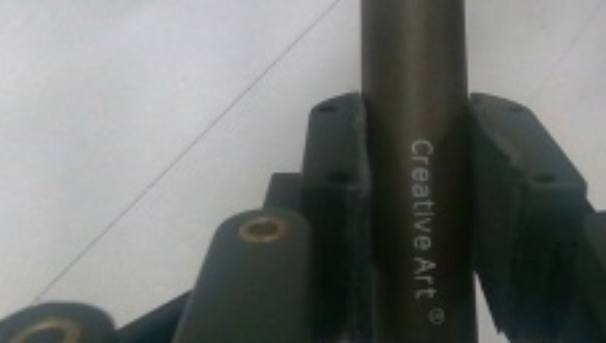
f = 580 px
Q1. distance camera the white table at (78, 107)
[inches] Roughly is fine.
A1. About 9 inches.

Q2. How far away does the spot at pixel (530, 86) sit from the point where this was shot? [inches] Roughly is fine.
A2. About 9 inches.

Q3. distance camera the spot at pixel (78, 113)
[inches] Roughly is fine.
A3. About 9 inches.

